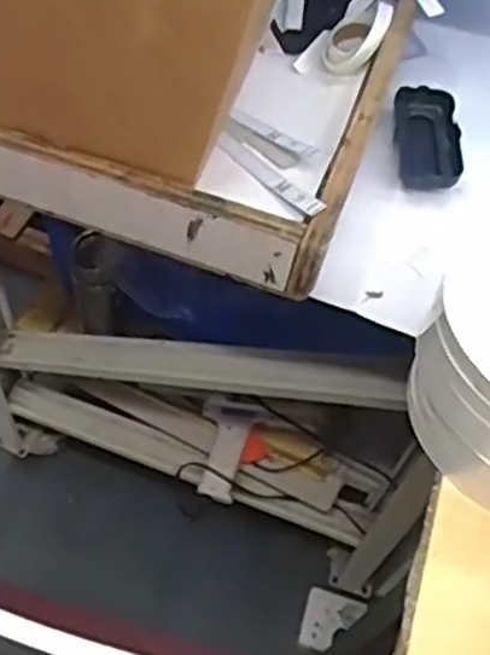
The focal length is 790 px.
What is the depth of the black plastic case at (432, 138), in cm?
68.5
